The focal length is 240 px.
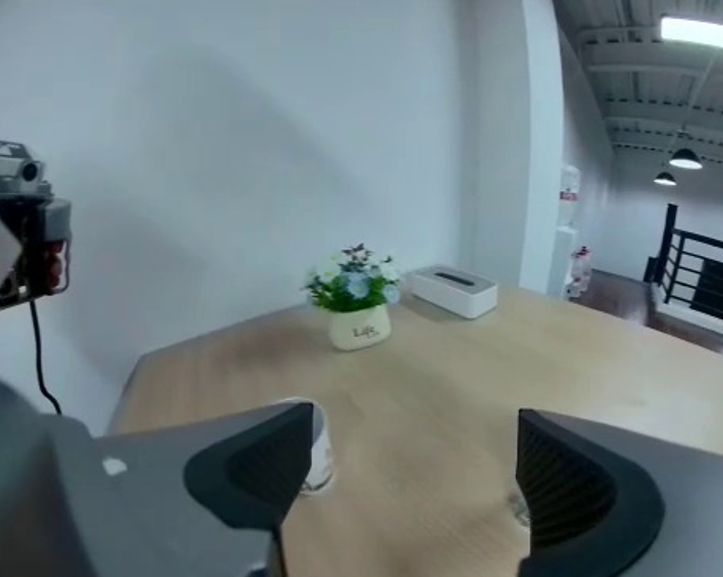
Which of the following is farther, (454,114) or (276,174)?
(454,114)

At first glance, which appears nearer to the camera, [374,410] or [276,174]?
[374,410]

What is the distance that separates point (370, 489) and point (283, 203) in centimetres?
63.5

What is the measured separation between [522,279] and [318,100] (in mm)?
1064

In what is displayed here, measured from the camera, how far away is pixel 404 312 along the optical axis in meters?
0.575

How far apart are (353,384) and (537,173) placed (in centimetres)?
110.0

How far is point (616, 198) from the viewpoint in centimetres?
319.4

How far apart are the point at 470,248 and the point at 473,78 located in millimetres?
821

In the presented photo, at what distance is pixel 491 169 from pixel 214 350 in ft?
3.922

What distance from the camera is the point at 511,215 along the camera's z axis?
34.94 inches

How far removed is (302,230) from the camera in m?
0.664

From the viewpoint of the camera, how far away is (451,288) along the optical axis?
0.532 m

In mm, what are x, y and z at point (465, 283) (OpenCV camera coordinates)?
(253, -13, 545)

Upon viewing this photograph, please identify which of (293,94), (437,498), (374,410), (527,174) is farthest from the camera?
(527,174)

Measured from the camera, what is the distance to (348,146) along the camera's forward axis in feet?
2.160

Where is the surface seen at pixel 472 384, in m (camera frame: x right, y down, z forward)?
(0.164, 0.149, 0.321)

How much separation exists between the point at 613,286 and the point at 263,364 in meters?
4.388

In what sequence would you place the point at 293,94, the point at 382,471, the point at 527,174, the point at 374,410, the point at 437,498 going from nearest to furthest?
the point at 437,498 < the point at 382,471 < the point at 374,410 < the point at 293,94 < the point at 527,174

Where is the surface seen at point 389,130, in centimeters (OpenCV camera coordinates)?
(7.7, -52.2, 70.4)

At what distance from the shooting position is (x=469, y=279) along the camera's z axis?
57.0 centimetres

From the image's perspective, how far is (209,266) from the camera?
56.6cm

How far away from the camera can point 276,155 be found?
0.572 meters

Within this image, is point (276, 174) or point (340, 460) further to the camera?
point (276, 174)
